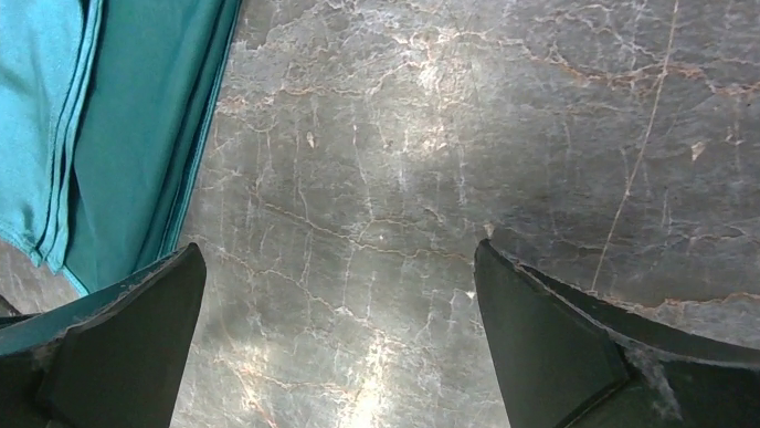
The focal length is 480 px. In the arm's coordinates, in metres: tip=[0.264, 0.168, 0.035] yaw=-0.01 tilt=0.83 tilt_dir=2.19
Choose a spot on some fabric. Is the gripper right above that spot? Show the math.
Fabric: pixel (119, 2)
Where the gripper would land: (382, 230)
Gap right in the image ≈ -0.138 m
Gap up in the image ≈ 0.088 m
Image right, in the arm's axes = (cos(yaw), sin(yaw)) = (cos(-0.01), sin(-0.01)) = (1.000, -0.010)
Image up, in the arm's axes = (-sin(yaw), cos(yaw)) = (0.010, 1.000)
Move = gap right · image right + gap up · image up = -0.138 · (1.000, -0.010) + 0.088 · (0.010, 1.000) = (-0.137, 0.089) m
Goal = tip + move = (0.264, 0.168) + (-0.137, 0.089) = (0.127, 0.257) m
Distance to move = √((-0.137)² + 0.089²) = 0.163 m
Lined up (within 0.02 m)? 0.163 ≥ 0.02, so no
